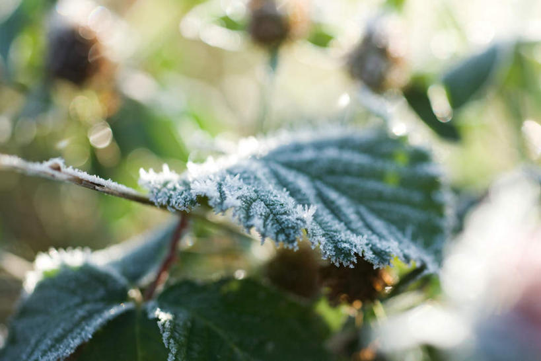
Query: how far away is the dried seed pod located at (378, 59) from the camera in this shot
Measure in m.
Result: Its depth is about 0.180 m.
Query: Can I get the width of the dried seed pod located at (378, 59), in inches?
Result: About 0.5 in.
